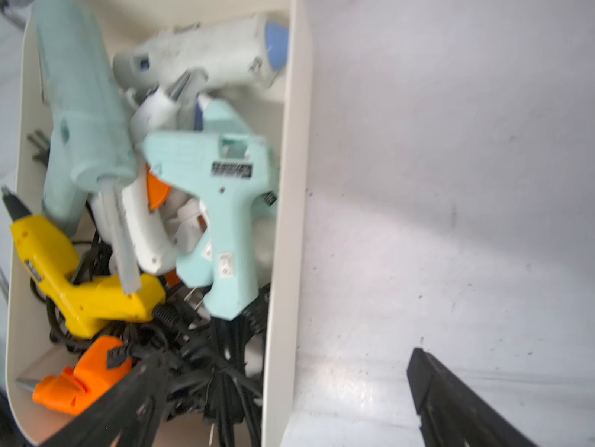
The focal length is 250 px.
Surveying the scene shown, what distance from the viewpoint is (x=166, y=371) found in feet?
0.308

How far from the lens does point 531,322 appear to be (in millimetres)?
166

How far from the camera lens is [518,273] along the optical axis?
16.8 cm

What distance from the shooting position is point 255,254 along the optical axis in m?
0.169

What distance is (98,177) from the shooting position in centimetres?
16.2

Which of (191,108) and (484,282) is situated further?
(191,108)

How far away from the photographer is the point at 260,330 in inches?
6.58

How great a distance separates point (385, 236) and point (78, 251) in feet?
0.932

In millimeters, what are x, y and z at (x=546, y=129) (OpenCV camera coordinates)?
(161, -57, 165)

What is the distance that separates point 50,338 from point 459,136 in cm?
39.6

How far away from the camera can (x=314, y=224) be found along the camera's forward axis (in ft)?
0.689

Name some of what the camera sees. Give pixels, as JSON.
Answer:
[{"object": "cords", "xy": [213, 367]}]

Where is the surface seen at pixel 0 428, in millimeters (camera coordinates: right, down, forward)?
(-398, 256, 323)

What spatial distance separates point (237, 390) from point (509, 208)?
8.50 inches

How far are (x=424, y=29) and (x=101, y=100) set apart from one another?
0.782 ft

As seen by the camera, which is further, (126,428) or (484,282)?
(484,282)

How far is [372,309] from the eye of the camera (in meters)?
0.195
